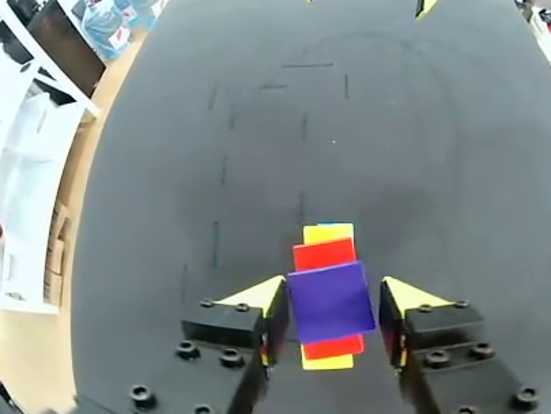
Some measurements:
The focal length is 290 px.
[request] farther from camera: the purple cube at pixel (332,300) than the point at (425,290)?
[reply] no
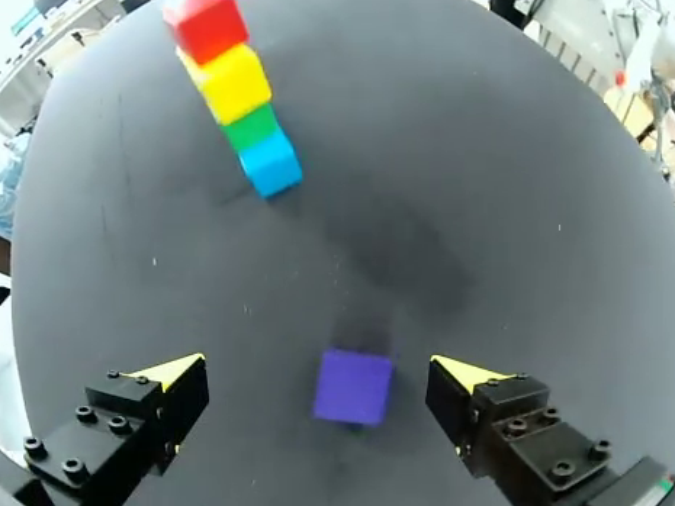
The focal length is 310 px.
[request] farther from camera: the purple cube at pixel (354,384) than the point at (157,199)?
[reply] no
